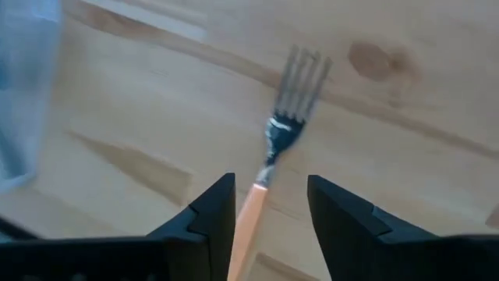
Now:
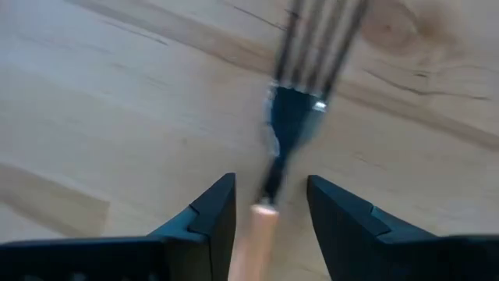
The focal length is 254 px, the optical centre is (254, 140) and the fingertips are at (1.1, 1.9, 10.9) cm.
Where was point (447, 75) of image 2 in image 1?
[412, 94]
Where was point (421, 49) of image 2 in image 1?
[393, 77]
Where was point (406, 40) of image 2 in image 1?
[383, 71]
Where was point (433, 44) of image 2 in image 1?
[401, 74]
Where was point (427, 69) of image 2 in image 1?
[398, 90]
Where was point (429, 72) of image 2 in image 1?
[399, 92]
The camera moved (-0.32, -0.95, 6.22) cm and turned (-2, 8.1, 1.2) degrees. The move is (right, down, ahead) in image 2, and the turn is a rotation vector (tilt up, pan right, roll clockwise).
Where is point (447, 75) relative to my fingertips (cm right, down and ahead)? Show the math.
Same point in image 1: (412, 94)
Lens distortion: small
With the camera's turn undone = (412, 94) rotated by (2, -8.1, -1.2) degrees = (366, 86)
Disparity in x = 366 - 447 = -81 px
Pixels from centre = 366 - 254 = 112 px
Depth = (focal length * move right - pixels from centre * move ahead) / disparity = (254 * (-0.32) - 112 * 6.22) / (-81) = (-81.28 - 696.64) / (-81) = -777.92 / (-81) = 9.6 cm
Right of the camera = (x - centre x) * depth / focal length = (447 - 254) * 9.6 / 254 = 7.3 cm
Down from the camera = (y - centre y) * depth / focal length = (75 - 140) * 9.6 / 254 = -2.5 cm
From the fingertips = (right, down, depth) - fingertips = (7.3, -2.5, 9.6) - (1.1, 1.9, 10.9) = (6.2, -4.4, -1.3) cm
Is that point where the fingertips would close? no
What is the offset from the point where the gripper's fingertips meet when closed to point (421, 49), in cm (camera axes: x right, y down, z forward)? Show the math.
Same point in image 1: (393, 77)
Lens distortion: small
With the camera's turn undone = (393, 77) rotated by (2, -8.1, -1.2) degrees = (349, 69)
Disparity in x = 349 - 421 = -72 px
Pixels from centre = 349 - 254 = 95 px
Depth = (focal length * move right - pixels from centre * move ahead) / disparity = (254 * (-0.32) - 95 * 6.22) / (-72) = (-81.28 - 590.9) / (-72) = -672.18 / (-72) = 9.3 cm
Right of the camera = (x - centre x) * depth / focal length = (421 - 254) * 9.3 / 254 = 6.1 cm
Down from the camera = (y - centre y) * depth / focal length = (49 - 140) * 9.3 / 254 = -3.3 cm
From the fingertips = (right, down, depth) - fingertips = (6.1, -3.3, 9.3) - (1.1, 1.9, 10.9) = (5.0, -5.2, -1.6) cm
Is that point where the fingertips would close? no
